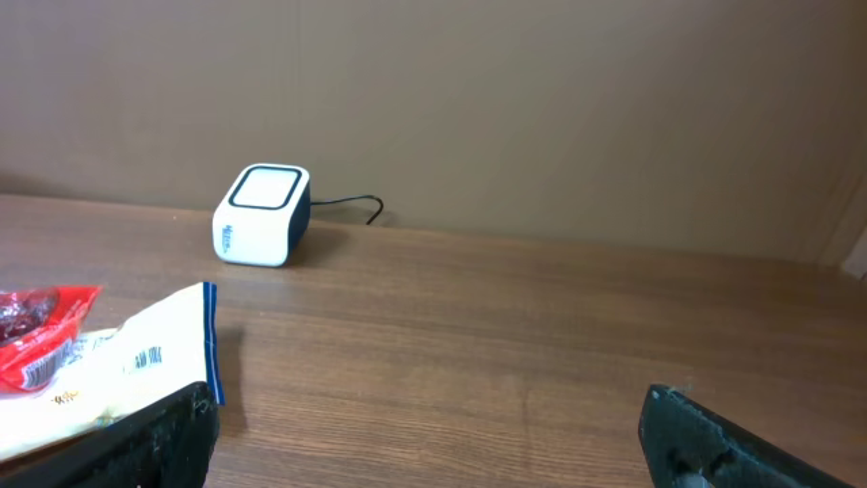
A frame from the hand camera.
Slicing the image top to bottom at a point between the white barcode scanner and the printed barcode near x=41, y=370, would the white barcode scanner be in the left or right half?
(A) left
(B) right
B

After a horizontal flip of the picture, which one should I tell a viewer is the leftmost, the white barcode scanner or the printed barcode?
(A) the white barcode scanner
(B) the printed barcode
A

